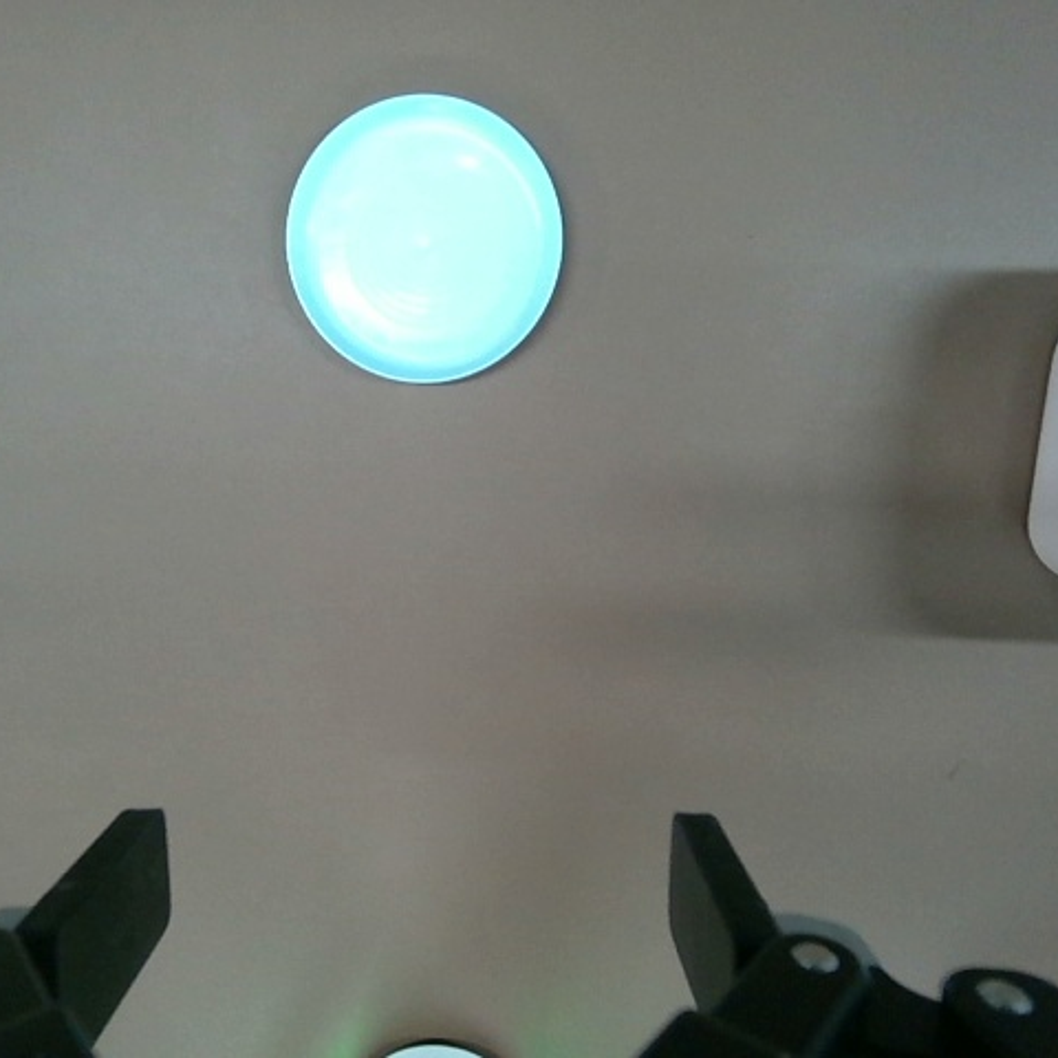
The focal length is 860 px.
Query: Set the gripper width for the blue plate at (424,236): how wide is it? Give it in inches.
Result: about 7.2 in
